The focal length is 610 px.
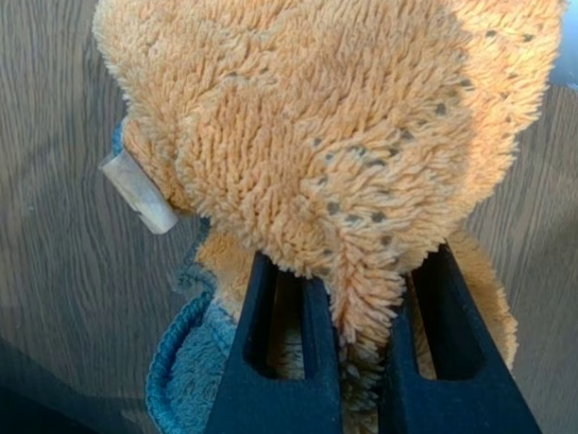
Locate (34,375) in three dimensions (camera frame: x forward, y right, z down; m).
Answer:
(0.500, -0.208, 0.130)

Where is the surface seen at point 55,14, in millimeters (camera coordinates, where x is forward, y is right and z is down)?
(386, -148, -128)

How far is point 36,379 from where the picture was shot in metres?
0.50

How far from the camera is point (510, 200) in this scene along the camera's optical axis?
1.308 feet

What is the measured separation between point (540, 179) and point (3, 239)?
0.38 m

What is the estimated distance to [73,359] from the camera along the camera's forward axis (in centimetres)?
49.0

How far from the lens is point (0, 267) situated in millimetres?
462

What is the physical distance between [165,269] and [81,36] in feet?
0.57

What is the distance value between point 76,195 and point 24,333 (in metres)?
0.13

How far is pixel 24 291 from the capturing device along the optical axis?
46.9cm

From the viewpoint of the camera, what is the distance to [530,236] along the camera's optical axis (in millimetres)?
406

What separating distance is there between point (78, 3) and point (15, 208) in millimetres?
156

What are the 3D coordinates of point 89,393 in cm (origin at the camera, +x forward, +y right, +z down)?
(50.2, -16.4, 14.5)

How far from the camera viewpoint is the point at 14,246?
45.4 centimetres

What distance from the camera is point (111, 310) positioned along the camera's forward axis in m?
0.47

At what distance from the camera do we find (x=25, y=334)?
0.48 m
